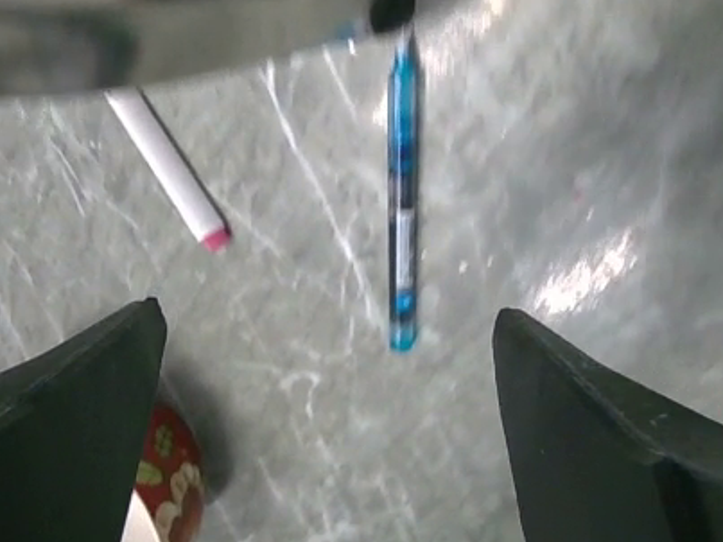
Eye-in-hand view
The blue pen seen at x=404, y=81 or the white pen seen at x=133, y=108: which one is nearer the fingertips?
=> The blue pen.
